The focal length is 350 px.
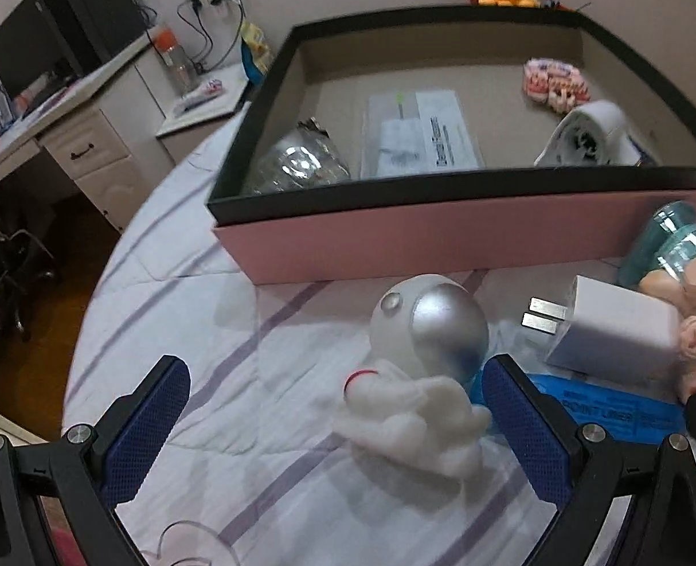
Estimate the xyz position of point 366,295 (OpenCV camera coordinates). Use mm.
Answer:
(9, 6, 163)

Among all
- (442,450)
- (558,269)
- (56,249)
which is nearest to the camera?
(442,450)

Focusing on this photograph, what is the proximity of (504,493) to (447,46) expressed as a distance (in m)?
0.328

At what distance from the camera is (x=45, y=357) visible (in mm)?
1114

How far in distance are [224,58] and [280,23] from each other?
25.7 centimetres

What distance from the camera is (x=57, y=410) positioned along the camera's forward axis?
96.7 centimetres

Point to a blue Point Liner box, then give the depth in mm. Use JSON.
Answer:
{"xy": [605, 409], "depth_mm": 101}

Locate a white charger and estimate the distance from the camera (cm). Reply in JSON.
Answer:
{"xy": [611, 332], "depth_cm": 9.7}

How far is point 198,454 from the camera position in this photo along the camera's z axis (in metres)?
0.134

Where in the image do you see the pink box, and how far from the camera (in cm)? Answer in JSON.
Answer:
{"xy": [456, 234], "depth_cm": 14.0}

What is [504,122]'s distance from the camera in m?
0.207

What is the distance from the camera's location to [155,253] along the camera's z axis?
0.208 m

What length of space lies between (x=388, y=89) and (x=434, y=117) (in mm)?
110

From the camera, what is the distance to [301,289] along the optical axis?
172 mm

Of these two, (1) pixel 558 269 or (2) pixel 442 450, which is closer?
(2) pixel 442 450

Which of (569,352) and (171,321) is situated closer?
(569,352)

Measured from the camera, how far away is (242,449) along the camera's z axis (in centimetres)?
13.3

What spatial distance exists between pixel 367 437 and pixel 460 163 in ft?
0.395

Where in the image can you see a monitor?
(37, 45)

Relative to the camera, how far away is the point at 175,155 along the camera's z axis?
1017 mm

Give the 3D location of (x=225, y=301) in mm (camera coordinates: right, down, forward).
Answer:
(-64, 10, 177)
